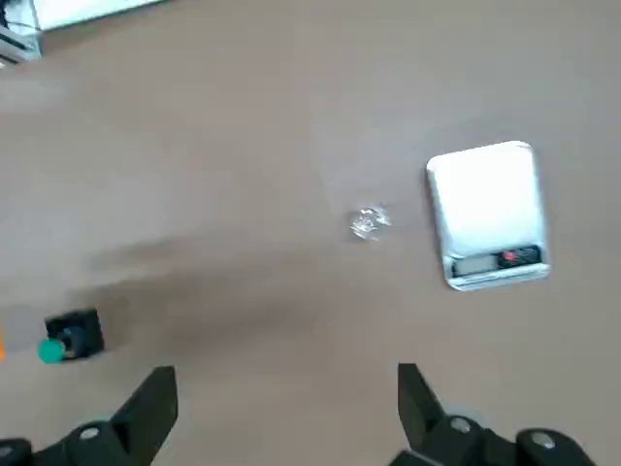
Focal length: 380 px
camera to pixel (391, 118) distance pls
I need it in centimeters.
57.2 centimeters
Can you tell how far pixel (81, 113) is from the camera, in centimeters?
60.8 centimeters
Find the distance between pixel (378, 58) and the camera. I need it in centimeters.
56.5 centimeters
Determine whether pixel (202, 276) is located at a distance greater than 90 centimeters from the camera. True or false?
false
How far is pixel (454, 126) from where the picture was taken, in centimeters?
56.5 centimeters
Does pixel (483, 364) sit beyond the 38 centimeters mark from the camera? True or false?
true
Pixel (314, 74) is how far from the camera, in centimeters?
57.4 centimeters
